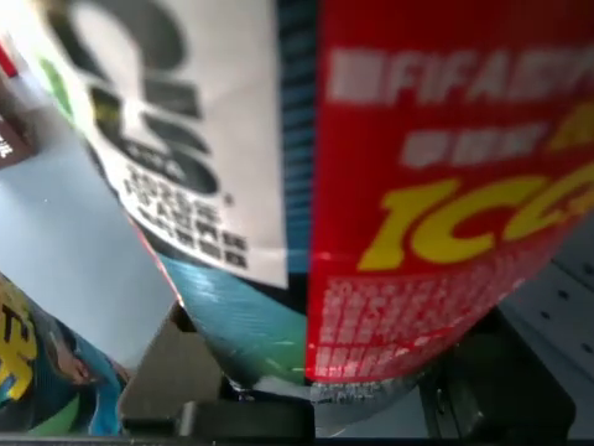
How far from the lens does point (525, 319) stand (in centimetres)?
26.0

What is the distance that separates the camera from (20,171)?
1.324 ft

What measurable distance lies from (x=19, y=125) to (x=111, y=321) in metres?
0.23

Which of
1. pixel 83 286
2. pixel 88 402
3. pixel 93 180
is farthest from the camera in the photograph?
pixel 93 180

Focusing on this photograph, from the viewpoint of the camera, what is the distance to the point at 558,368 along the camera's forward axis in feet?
0.81

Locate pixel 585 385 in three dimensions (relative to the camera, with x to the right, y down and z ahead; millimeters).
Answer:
(171, 97, 240)

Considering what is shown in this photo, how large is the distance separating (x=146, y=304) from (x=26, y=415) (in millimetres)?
159

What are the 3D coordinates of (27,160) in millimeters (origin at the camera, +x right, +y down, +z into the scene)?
(-277, -64, 413)

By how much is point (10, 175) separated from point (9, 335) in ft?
1.12

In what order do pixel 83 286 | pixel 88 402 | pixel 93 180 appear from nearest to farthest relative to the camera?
pixel 88 402, pixel 83 286, pixel 93 180

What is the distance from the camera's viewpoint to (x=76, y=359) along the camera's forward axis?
0.553 feet

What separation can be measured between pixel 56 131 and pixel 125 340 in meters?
0.28

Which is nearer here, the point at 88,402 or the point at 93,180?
the point at 88,402

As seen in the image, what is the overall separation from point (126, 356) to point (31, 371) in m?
0.14

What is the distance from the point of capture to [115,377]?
0.20 metres

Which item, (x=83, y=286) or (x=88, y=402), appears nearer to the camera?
(x=88, y=402)

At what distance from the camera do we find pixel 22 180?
15.57 inches

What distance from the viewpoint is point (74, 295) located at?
30.7 cm

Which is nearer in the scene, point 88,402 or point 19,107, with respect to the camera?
point 88,402

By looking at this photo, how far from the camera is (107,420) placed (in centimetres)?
17.7

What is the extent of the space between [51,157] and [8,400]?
346 millimetres

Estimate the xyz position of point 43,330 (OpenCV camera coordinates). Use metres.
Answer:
(-0.096, 0.041, 0.153)

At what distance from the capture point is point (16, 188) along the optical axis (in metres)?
0.39
